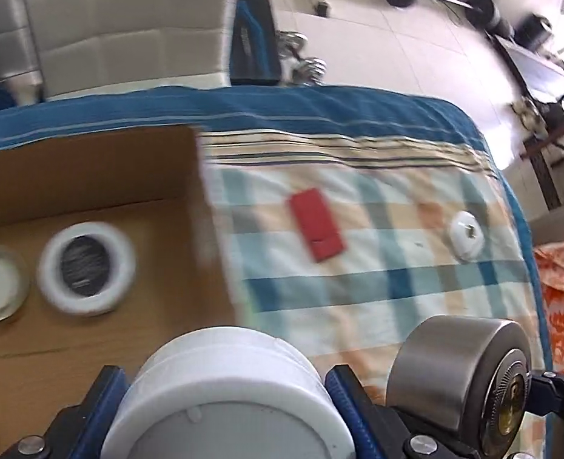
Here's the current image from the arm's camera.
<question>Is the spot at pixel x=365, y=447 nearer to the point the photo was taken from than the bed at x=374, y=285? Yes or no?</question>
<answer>yes</answer>
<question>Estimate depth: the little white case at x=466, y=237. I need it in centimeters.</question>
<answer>39.8 cm</answer>
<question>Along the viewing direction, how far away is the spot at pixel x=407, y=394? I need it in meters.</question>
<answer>0.140 m</answer>
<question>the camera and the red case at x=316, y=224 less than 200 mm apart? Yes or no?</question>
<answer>no</answer>
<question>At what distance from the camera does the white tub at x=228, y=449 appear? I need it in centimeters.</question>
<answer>7.4 cm</answer>
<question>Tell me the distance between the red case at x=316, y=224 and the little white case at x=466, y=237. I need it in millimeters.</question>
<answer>187 mm</answer>
